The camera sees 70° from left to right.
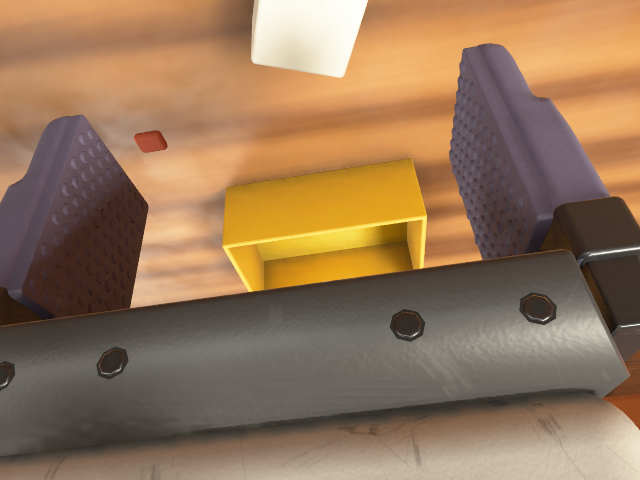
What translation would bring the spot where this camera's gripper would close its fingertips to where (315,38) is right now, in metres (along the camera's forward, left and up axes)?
(0.043, -0.009, 0.047)

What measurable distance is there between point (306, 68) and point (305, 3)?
2.6 centimetres

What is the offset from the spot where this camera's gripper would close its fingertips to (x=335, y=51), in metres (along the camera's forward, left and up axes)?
(0.048, -0.016, 0.044)

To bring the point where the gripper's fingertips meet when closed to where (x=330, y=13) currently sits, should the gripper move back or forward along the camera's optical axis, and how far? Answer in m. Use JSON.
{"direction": "forward", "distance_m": 0.035}

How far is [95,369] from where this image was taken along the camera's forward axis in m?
0.067

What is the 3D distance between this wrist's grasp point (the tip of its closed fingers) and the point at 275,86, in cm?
10.7

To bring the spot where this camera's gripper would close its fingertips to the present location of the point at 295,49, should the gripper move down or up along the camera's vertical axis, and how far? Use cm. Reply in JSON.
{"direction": "up", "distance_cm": 4.4}

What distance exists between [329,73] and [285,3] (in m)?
0.033

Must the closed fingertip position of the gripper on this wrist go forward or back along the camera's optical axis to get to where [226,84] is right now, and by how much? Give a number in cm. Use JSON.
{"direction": "forward", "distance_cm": 9.3}

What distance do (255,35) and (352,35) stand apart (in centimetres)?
3.6

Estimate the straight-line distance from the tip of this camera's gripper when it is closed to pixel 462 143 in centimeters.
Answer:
4.8

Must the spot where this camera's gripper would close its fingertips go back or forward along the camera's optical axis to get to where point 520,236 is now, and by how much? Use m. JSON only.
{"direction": "back", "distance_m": 0.041}

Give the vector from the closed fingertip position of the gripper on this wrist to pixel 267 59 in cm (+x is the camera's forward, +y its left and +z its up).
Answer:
(4.9, 1.0, 4.1)

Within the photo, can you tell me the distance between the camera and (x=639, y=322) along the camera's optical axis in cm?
6.6

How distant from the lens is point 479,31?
208 mm

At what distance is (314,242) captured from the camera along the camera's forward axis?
330mm

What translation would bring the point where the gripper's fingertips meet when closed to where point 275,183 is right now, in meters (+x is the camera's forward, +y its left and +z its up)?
(0.147, 0.016, 0.005)

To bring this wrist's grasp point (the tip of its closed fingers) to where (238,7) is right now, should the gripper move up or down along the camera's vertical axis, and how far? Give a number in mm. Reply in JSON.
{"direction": "up", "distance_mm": 69}

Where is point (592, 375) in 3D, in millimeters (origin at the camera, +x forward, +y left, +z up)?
(56, -34, -17)

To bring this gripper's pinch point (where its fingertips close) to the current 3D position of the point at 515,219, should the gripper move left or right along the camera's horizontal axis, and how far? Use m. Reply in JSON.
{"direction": "right", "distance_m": 0.048}
